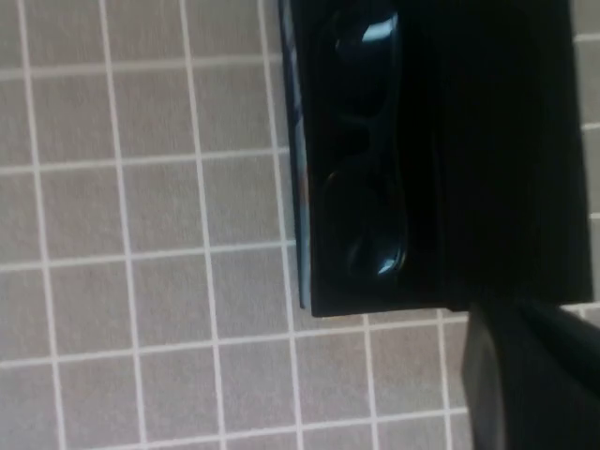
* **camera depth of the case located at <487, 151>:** 263 millimetres
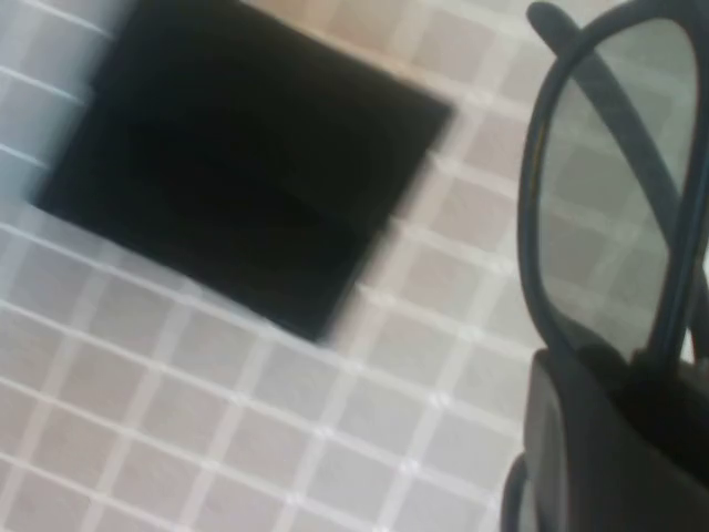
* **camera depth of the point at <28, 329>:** 362 millimetres
